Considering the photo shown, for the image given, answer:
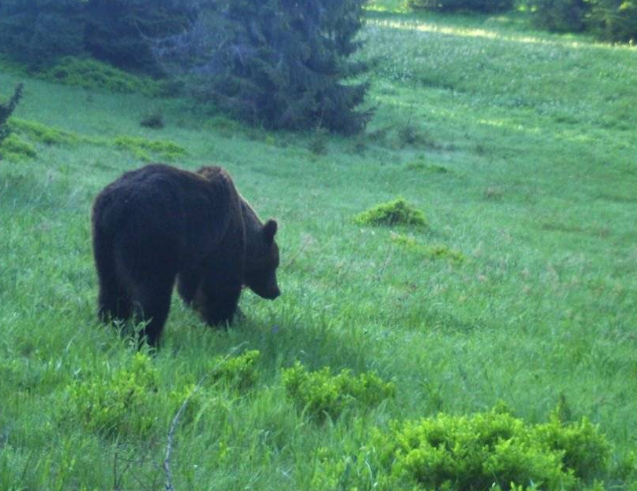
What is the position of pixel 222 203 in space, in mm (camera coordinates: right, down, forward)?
(-802, -357, 7293)

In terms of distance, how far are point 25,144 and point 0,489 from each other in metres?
13.1

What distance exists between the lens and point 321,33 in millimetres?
28867

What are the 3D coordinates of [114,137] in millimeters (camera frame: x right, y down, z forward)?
(-4410, -2349, 18889)

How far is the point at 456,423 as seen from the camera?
4667 millimetres

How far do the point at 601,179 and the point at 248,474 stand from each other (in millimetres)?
21563

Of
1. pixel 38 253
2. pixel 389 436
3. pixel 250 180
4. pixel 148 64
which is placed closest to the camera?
pixel 389 436

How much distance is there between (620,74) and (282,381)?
2951 centimetres

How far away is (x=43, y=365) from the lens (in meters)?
5.17

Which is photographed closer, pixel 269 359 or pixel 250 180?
pixel 269 359

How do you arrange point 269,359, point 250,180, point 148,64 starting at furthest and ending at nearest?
point 148,64 → point 250,180 → point 269,359

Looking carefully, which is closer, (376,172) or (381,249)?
(381,249)

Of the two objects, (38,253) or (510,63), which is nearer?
(38,253)

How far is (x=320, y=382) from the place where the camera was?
549 centimetres

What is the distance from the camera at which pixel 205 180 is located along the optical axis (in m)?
7.19

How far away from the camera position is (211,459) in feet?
13.7

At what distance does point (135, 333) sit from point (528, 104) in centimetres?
2885

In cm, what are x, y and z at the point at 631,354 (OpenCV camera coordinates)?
(308, 108, 843)

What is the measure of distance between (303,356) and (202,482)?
2787mm

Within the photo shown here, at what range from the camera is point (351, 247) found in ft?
38.9

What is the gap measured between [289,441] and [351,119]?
2421 cm

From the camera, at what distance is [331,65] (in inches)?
1132

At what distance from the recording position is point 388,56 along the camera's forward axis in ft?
129
